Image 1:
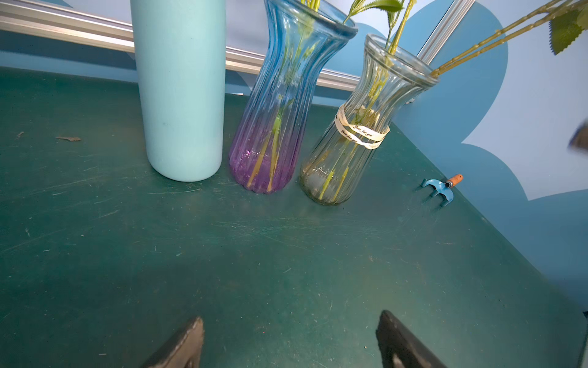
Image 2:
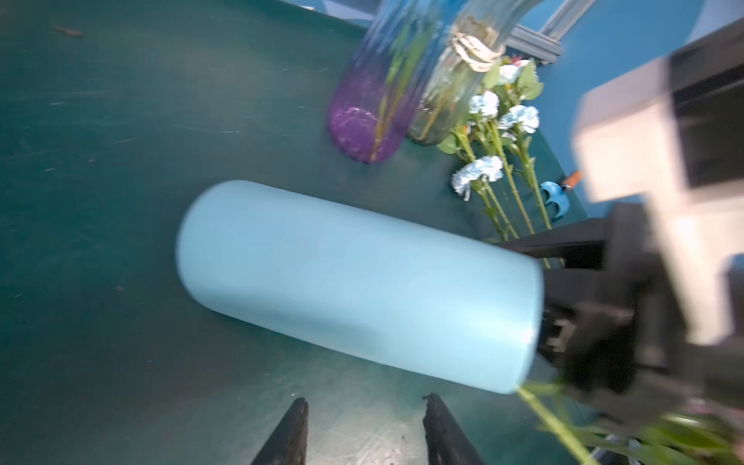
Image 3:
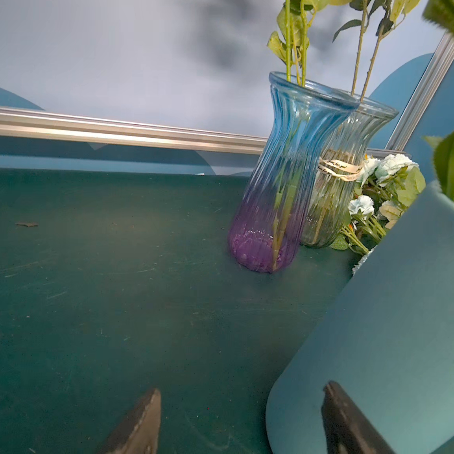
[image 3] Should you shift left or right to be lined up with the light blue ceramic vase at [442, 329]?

To grasp the light blue ceramic vase at [442, 329], the jaws have to slide right.

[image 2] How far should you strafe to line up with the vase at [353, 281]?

The left-right offset of the vase at [353, 281] with respect to the end effector is 0.7 cm left.

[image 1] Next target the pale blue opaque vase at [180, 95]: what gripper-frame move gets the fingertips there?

Seen from the gripper's frame, the fingertips reach the pale blue opaque vase at [180, 95] by moving 10.6 cm left, 8.0 cm up and 15.5 cm forward.

